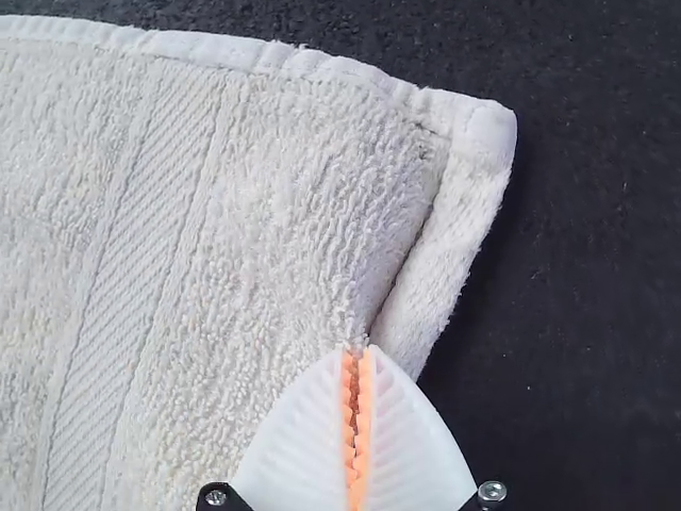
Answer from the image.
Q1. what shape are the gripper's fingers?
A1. tapered, curving to a point

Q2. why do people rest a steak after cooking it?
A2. resting lets the juices settle back into the meat so fewer run out when you cut it.

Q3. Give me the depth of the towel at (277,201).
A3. 0.128 meters

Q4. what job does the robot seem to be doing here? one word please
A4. folding

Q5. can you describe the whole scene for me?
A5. a cream terry towel with a woven band lies on a dark, slightly speckled surface. a gripper with white ribbed fingers and orange inner pads reaches in from the bottom, with its tips closed at a crease near the towel's edge.

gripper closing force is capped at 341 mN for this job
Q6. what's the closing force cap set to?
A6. 341 mN

